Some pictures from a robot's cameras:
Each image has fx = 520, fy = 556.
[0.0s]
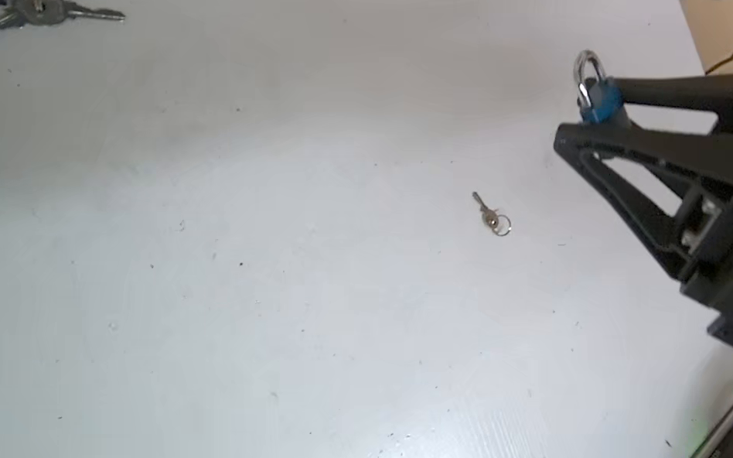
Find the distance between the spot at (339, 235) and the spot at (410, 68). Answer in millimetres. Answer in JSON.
{"estimate_mm": 130}

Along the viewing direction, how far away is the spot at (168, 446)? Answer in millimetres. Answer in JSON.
{"estimate_mm": 292}

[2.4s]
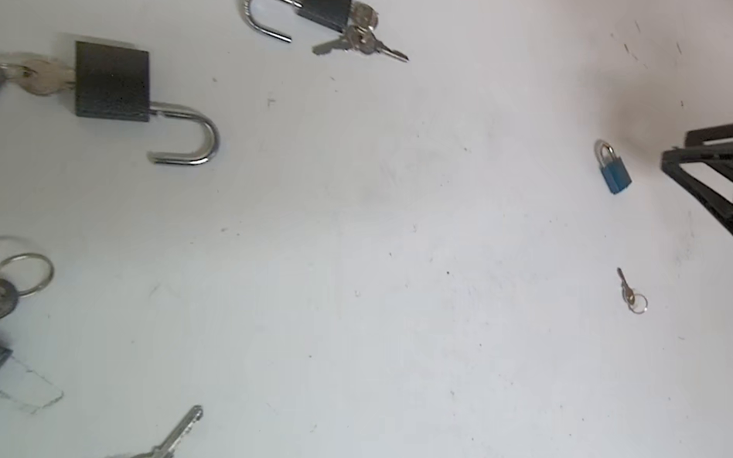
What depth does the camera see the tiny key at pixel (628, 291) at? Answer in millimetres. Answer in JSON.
{"estimate_mm": 395}

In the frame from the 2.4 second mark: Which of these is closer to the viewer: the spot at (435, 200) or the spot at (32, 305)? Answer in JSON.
{"estimate": "spot at (32, 305)"}

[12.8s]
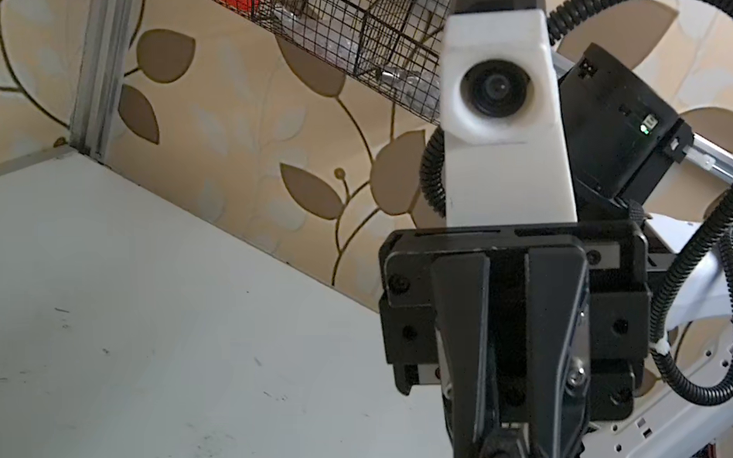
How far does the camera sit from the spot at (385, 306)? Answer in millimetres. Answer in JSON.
{"estimate_mm": 200}

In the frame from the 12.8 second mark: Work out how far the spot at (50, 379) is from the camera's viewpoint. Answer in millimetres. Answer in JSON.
{"estimate_mm": 574}

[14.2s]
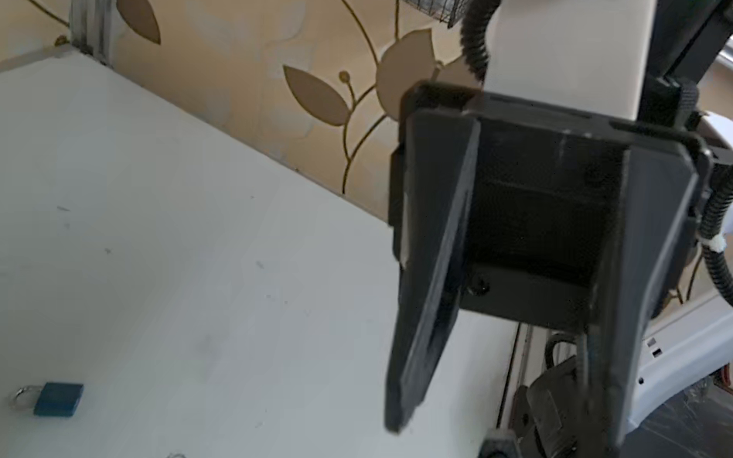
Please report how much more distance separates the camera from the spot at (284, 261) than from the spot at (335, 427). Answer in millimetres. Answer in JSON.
{"estimate_mm": 130}

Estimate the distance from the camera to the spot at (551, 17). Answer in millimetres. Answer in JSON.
{"estimate_mm": 136}

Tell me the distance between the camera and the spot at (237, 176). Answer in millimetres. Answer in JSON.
{"estimate_mm": 738}

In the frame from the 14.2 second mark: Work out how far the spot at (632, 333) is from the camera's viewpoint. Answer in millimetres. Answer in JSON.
{"estimate_mm": 102}

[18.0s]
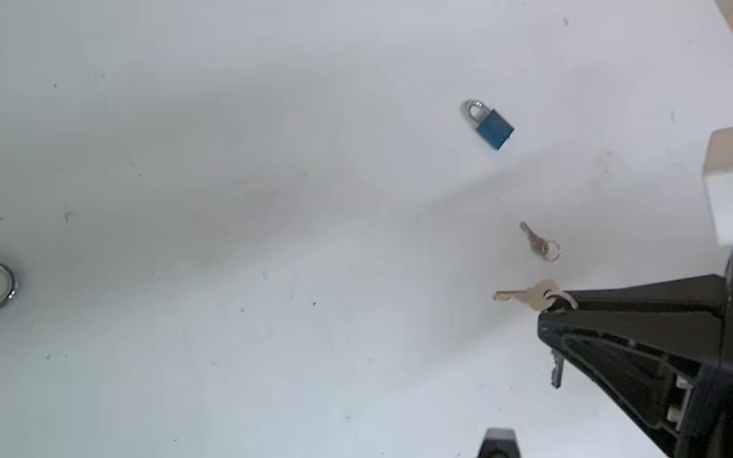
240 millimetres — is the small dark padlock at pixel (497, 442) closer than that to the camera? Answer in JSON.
{"estimate": true}

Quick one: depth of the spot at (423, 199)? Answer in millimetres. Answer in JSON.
{"estimate_mm": 389}

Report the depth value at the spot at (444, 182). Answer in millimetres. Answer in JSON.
{"estimate_mm": 396}

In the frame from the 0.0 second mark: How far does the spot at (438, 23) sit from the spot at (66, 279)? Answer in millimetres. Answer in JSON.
{"estimate_mm": 280}

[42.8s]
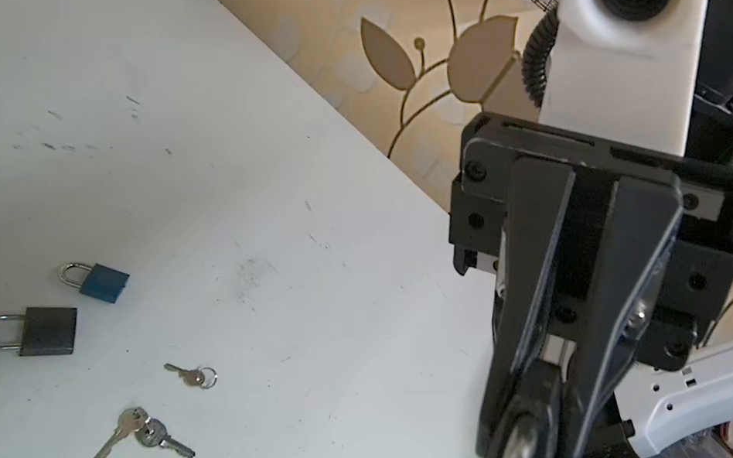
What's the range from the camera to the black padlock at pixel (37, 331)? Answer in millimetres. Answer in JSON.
{"estimate_mm": 430}

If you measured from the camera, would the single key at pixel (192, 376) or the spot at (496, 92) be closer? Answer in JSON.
{"estimate": "single key at pixel (192, 376)"}

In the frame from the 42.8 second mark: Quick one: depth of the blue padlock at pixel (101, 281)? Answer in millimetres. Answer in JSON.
{"estimate_mm": 469}

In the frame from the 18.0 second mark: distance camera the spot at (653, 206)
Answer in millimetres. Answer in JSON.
{"estimate_mm": 427}

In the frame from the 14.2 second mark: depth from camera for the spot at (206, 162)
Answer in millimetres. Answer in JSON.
{"estimate_mm": 742}

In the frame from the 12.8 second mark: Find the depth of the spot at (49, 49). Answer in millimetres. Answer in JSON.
{"estimate_mm": 784}

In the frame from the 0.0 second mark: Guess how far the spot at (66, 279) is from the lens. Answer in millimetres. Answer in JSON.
{"estimate_mm": 290}

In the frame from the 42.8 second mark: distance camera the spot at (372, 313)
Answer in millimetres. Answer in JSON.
{"estimate_mm": 574}

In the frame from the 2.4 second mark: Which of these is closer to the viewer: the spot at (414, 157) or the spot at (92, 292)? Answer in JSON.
{"estimate": "spot at (92, 292)"}

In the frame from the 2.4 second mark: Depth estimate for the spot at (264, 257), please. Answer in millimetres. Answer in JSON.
{"estimate_mm": 296}

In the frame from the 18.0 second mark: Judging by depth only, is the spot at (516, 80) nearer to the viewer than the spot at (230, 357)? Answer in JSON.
{"estimate": false}

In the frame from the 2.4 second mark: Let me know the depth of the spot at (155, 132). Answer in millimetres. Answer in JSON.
{"estimate_mm": 290}

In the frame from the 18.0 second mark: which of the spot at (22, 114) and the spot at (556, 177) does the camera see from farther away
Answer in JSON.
{"estimate": "spot at (556, 177)"}

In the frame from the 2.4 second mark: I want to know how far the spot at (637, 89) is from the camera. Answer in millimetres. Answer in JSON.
{"estimate_mm": 454}

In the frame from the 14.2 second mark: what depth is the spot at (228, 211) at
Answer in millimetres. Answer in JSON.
{"estimate_mm": 691}

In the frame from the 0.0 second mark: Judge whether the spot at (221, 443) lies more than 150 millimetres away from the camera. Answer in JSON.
{"estimate": true}

